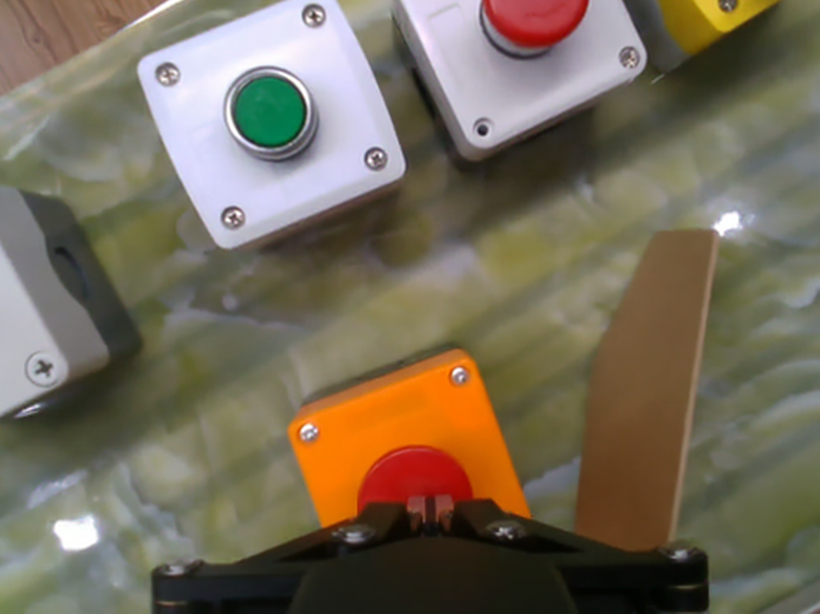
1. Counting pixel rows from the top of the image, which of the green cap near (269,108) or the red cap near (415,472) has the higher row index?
The red cap.
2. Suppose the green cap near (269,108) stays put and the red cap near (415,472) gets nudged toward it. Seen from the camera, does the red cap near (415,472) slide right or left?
Left.
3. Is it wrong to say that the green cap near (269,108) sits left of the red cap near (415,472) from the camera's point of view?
No.
